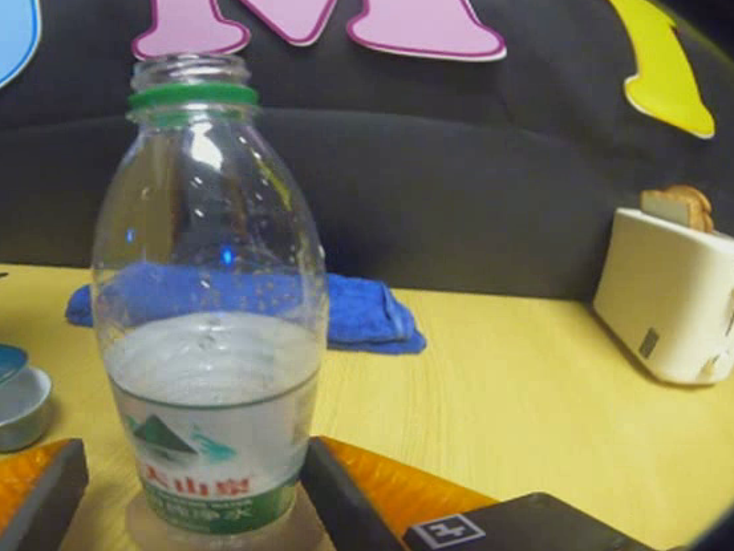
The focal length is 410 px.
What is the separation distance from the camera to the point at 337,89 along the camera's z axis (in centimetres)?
40.3

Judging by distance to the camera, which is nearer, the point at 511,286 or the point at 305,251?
the point at 305,251

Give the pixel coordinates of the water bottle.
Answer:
[209,339]

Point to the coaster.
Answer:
(224, 549)

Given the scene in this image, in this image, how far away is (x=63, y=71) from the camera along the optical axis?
336mm

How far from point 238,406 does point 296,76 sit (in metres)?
0.412

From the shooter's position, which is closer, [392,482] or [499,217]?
[392,482]

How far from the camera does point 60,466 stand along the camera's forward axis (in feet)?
0.280

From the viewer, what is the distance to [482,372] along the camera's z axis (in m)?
0.352

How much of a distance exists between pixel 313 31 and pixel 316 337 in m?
0.399

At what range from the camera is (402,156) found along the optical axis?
45.4 cm

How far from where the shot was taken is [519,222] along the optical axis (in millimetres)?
505

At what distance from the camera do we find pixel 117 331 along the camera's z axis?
89 millimetres

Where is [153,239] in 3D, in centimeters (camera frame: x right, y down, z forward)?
(-5.1, -1.1, 8.7)

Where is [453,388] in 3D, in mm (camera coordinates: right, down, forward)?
(80, 99, 319)

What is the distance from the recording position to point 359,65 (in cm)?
38.7

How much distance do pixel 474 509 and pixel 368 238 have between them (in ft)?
1.446

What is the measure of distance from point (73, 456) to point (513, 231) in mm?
539

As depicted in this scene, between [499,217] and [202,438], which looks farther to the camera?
[499,217]
